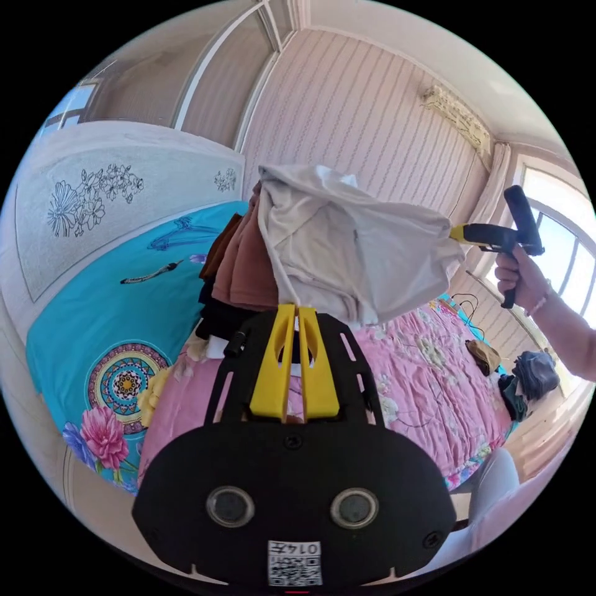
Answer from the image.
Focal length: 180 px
Which is closer to where the photo was taken from, the spot at pixel (150, 379) or the spot at pixel (403, 182)? Answer: the spot at pixel (150, 379)
Tell which is farther away: the spot at pixel (365, 169) or the spot at pixel (413, 393). Answer: the spot at pixel (365, 169)
By how much does the camera's distance to the spot at pixel (212, 203) exceed its distance to the spot at pixel (440, 407)? Answer: 0.785m
Estimate the camera's range to the spot at pixel (220, 242). Answer: 0.346m
Taking depth into account, what's the distance between the spot at pixel (220, 242) and the spot at pixel (150, 379)? Answer: 0.327m
Estimate, in the real 3D scene, the distance from the spot at pixel (403, 182) to the spot at pixel (440, 407). Answer: 2.237m
